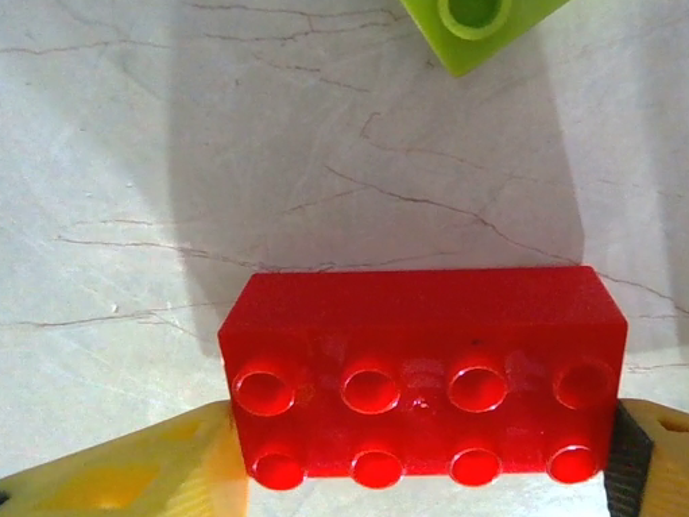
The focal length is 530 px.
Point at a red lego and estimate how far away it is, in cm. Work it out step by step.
Pixel: (471, 375)
Endpoints: (229, 383), (617, 374)
Span in the image = √((617 - 229)² + (383 - 374)²) = 388 px
True span ≈ 5.8 cm
Depth = focal length · true span / span in the image = 530 · 5.8 / 388 = 7.9 cm
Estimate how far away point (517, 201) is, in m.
0.094
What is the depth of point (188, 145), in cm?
8.8
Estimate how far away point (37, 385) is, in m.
0.107
